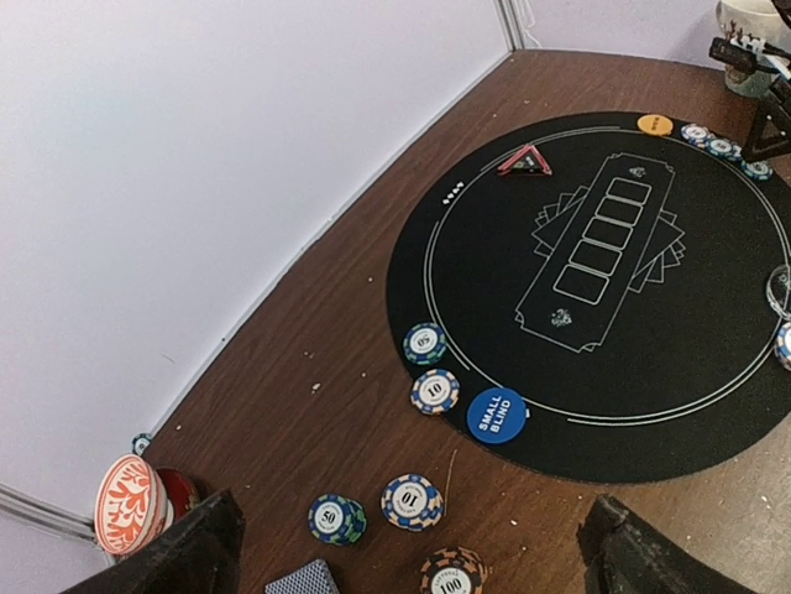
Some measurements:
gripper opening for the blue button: 0.048 m
